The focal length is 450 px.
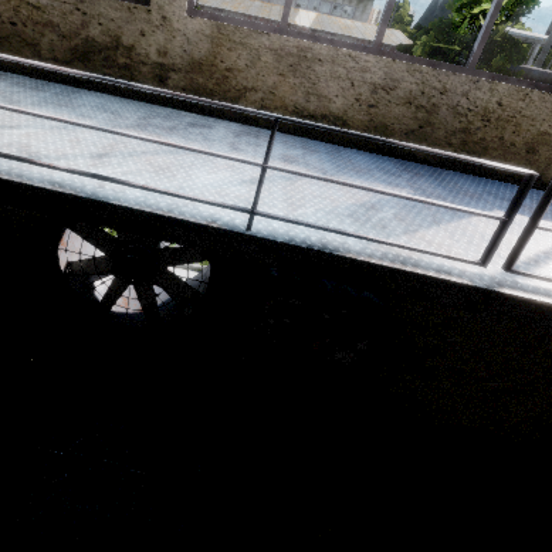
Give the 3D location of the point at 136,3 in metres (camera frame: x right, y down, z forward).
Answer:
(-1.36, -2.68, 4.07)

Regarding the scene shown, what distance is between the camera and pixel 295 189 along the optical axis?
11.0 ft

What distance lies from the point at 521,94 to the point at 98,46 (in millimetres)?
4159

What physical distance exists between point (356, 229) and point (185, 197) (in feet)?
3.81

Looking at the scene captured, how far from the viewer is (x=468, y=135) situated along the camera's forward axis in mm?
4776

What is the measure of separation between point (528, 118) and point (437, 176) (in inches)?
41.2

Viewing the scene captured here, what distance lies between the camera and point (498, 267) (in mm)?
3053

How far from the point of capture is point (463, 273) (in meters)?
2.85

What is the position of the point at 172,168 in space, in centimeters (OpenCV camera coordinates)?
(-75, -78, 313)

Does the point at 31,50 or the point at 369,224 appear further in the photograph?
the point at 31,50

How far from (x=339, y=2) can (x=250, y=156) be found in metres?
45.3

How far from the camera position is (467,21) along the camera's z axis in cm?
1888

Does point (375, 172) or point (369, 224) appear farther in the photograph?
point (375, 172)

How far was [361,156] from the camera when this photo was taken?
4619mm

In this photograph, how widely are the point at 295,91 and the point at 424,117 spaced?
1308 millimetres

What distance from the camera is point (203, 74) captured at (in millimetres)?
4380

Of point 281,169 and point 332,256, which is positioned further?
point 332,256

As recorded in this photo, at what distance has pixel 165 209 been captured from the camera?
2554 millimetres

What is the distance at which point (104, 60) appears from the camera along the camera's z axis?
4270mm

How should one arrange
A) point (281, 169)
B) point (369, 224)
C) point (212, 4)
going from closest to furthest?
point (281, 169) < point (369, 224) < point (212, 4)

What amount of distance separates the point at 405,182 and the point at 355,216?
48.9 inches

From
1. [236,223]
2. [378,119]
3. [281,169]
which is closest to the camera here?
[281,169]

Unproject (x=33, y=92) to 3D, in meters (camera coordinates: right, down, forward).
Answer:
(-2.30, -1.74, 3.89)
